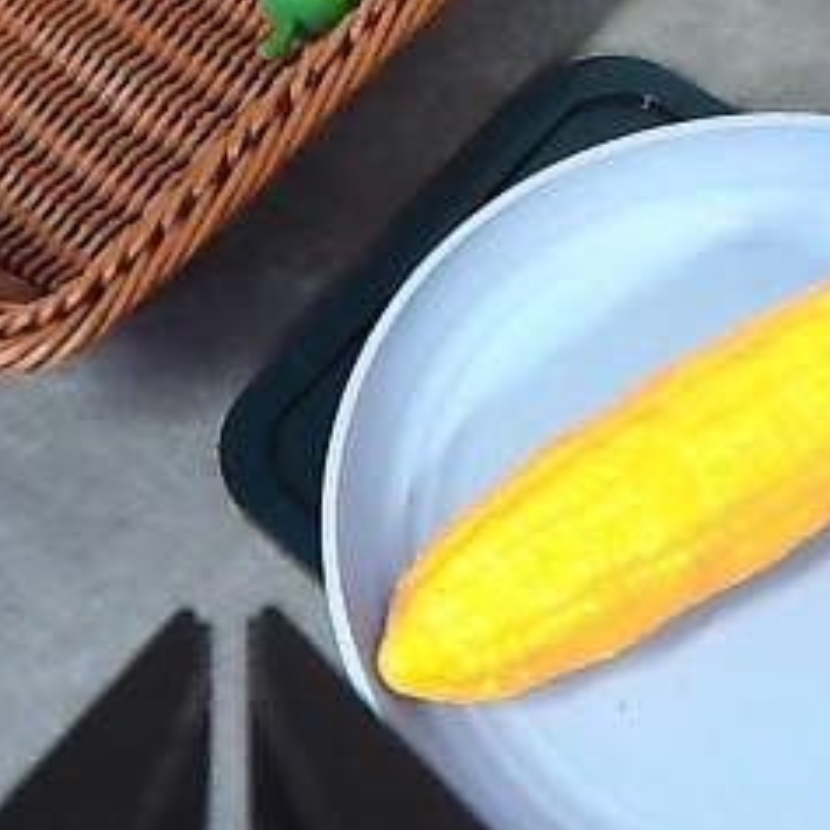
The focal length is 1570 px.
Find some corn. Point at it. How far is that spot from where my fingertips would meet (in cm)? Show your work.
Where the fingertips would meet: pixel (233, 654), depth ~ 12.3 cm
Corn: pixel (663, 499), depth ~ 32.0 cm
Ahead = object depth - fingertip depth = 32.0 - 12.3 = 19.7 cm
Right of the fingertips ~ 8.9 cm
Down from the fingertips ~ 1.6 cm
Straight-line distance = sqrt(ahead**2 + right**2 + down**2) = sqrt(19.7**2 + 8.9**2 + 1.6**2) = 21.7 cm
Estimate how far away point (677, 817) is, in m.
0.332
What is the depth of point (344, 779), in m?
0.090
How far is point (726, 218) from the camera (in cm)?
39.0
